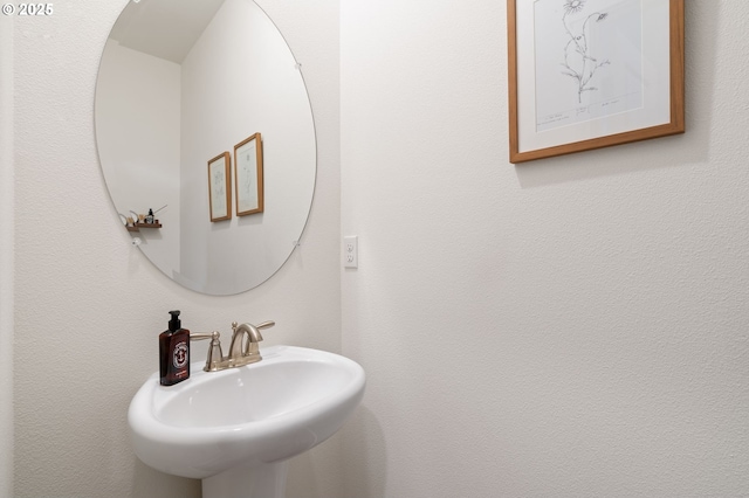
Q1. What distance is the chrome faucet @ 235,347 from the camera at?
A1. about 107.2 cm

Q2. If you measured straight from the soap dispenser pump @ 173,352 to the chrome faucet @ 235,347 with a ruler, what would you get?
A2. about 15.4 cm

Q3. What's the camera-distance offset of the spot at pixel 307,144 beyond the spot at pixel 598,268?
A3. about 45.9 cm

